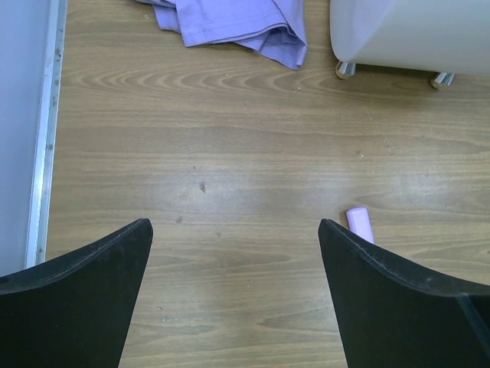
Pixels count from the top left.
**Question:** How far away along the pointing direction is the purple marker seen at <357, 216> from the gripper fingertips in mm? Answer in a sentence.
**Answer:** Measured along the approach axis, the fingertips are short of the purple marker seen at <357, 216> by 112 mm.

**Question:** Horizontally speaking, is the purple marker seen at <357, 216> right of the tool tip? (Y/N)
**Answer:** Y.

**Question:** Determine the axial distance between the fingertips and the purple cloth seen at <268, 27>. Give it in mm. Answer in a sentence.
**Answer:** In the pointing direction, the distance still to close between the jaws and the purple cloth seen at <268, 27> is 276 mm.

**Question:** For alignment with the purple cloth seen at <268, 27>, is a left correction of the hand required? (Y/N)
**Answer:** N.

